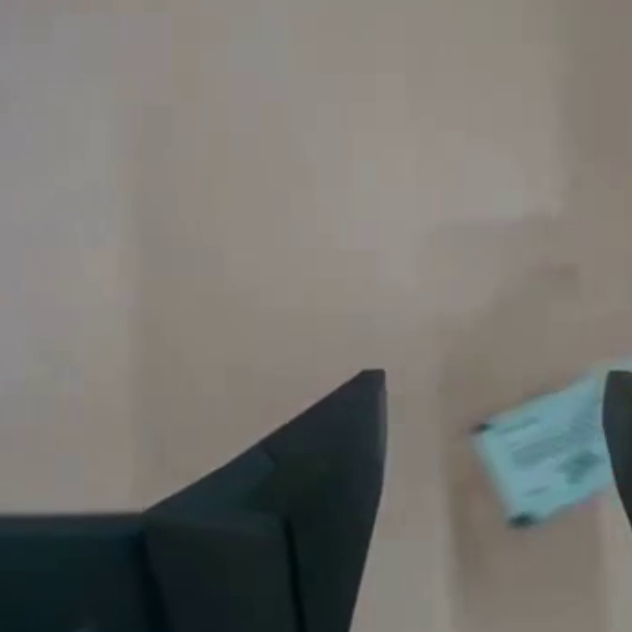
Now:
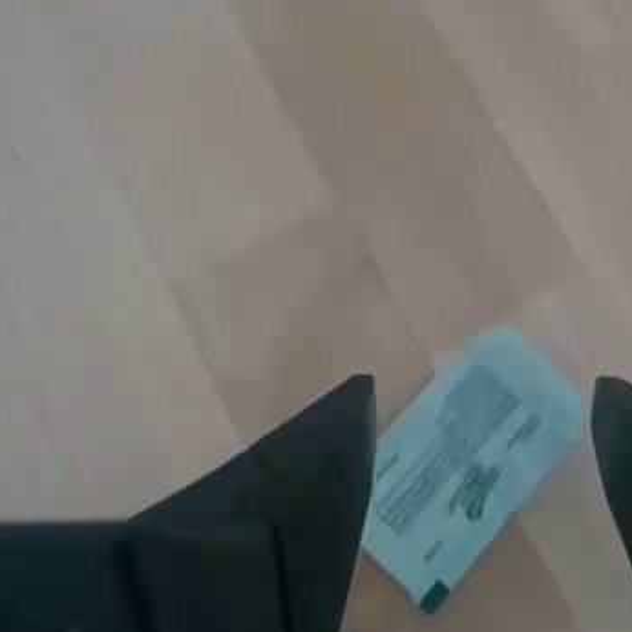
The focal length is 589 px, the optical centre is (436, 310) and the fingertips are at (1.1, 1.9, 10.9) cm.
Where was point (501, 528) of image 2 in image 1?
[585, 496]
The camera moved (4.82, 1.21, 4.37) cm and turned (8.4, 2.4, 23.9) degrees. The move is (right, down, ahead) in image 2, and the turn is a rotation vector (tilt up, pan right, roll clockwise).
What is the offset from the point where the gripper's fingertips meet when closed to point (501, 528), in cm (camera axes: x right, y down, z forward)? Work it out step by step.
Same point in image 1: (585, 496)
Lens distortion: small
Without the rotation = (585, 496) rotated by (-8.4, -2.4, -23.9) degrees = (649, 514)
Disparity in x = 649 - 501 = 148 px
Pixels from centre = 649 - 436 = 213 px
Depth = (focal length × move right - pixels from centre × move ahead) / disparity = (589 × 4.82 - 213 × 4.37) / 148 = (2838.98 - 930.81) / 148 = 1908.17 / 148 = 12.9 cm
Right of the camera = (x - centre x) × depth / focal length = (501 - 436) × 12.9 / 589 = 1.4 cm
Down from the camera = (y - centre y) × depth / focal length = (528 - 310) × 12.9 / 589 = 4.8 cm
From the fingertips = (right, down, depth) - fingertips = (1.4, 4.8, 12.9) - (1.1, 1.9, 10.9) = (0.3, 2.9, 2.0) cm
Would closing now pinch that exact spot? no
